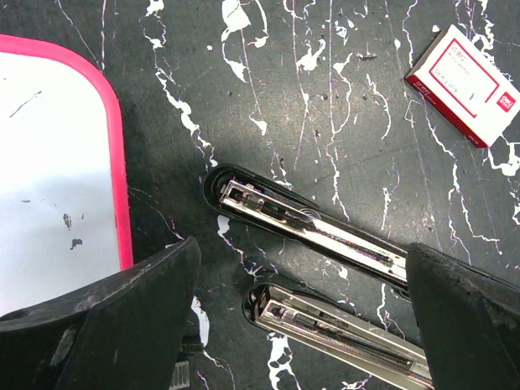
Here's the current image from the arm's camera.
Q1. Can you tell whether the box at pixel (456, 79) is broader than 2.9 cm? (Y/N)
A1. Y

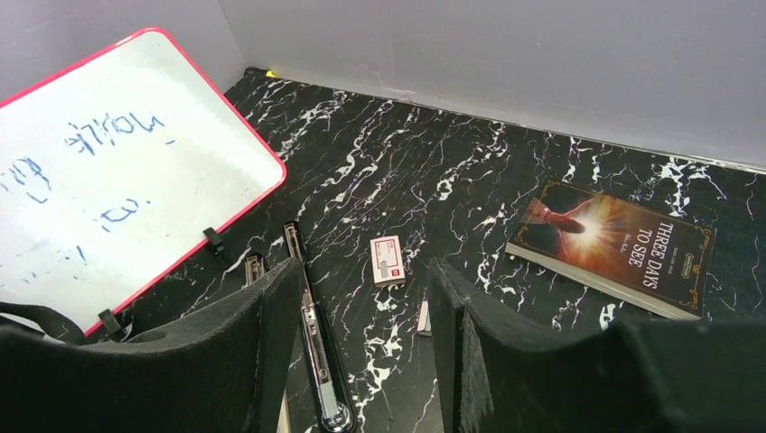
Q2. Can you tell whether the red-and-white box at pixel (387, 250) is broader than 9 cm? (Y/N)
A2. N

